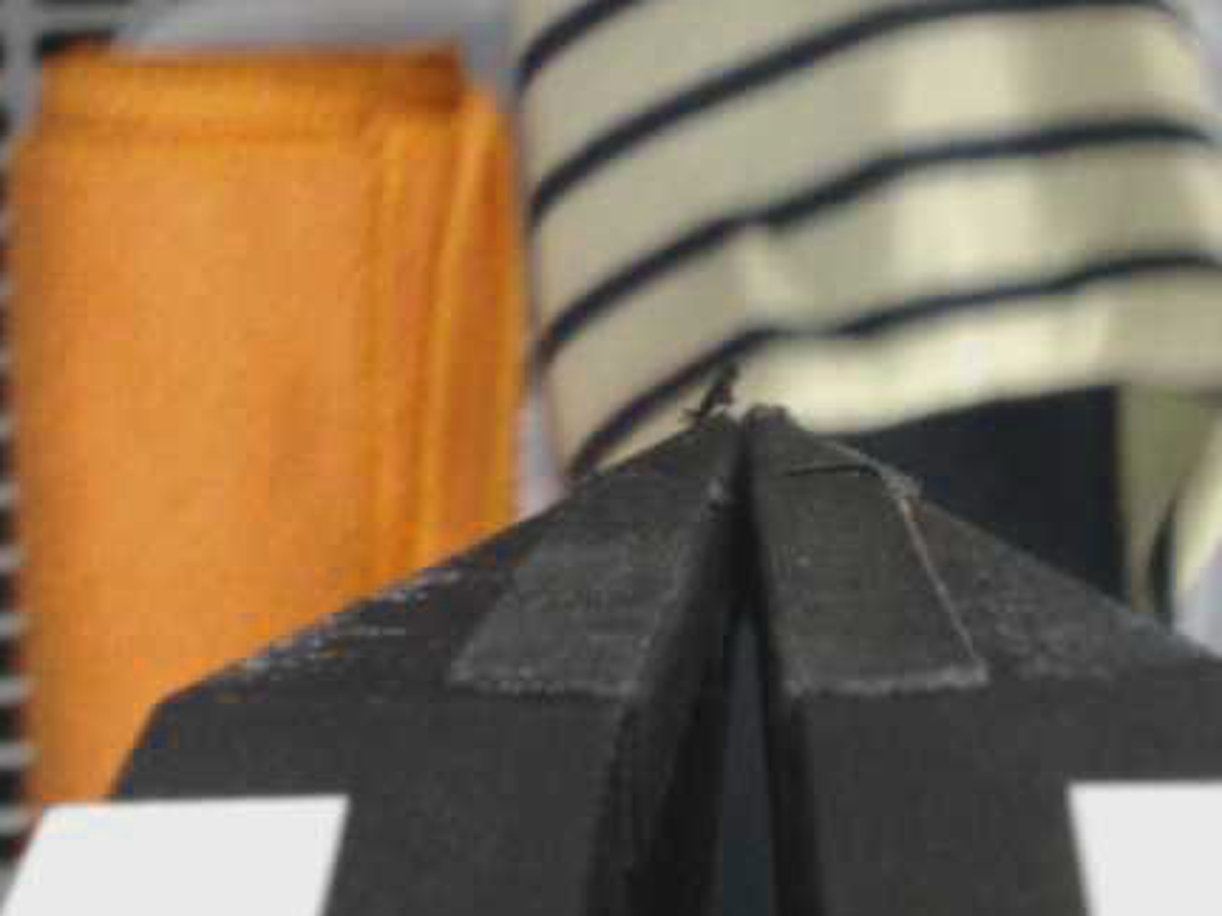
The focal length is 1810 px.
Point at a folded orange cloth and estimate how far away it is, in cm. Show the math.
Pixel: (250, 418)
Opposite edges: (10, 405), (520, 379)
Size in the image = √((520 - 10)² + (405 - 379)²) = 511 px
Actual size ≈ 8.6 cm
Distance from the camera = focal length × actual size / size in the image = 1810 × 8.6 / 511 = 30.5 cm
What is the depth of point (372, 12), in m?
0.297
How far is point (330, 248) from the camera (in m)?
0.279
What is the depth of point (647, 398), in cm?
25.5
